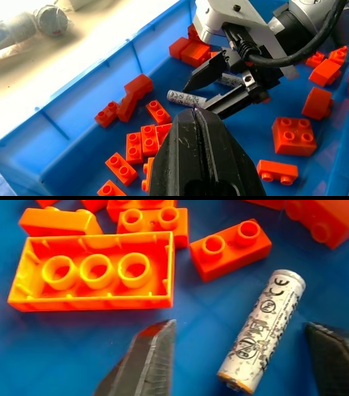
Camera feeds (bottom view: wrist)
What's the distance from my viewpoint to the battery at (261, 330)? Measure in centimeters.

9.3 cm.

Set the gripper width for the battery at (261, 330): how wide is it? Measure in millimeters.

13 mm.

